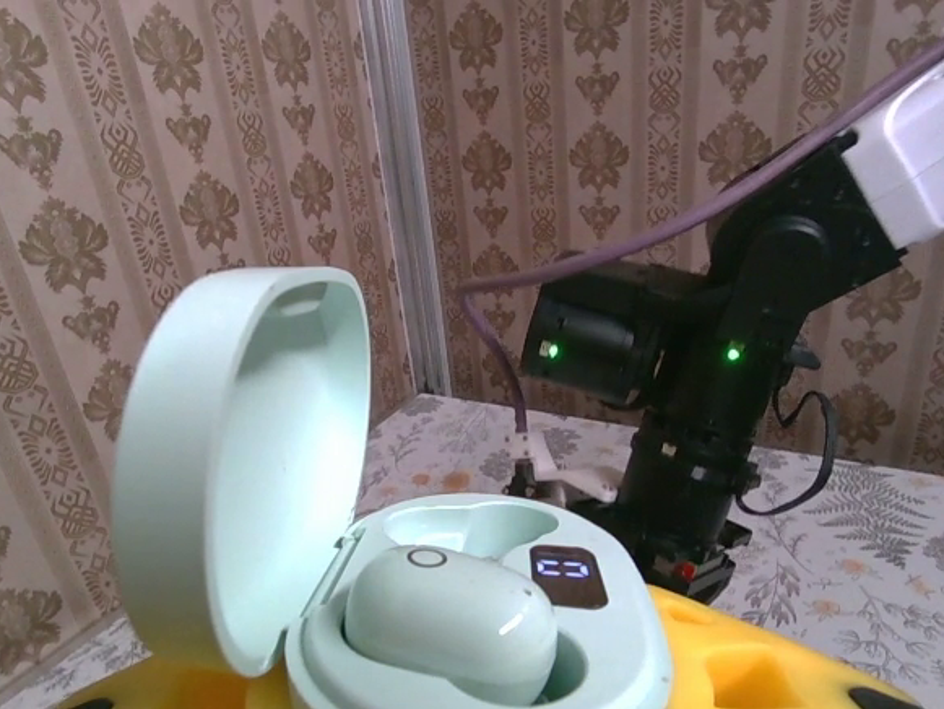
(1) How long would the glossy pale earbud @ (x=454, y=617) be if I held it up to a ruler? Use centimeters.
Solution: 2.1 centimeters
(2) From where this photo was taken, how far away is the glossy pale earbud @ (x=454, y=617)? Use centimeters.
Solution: 5.7 centimeters
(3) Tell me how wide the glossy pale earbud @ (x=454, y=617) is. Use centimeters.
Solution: 1.2 centimeters
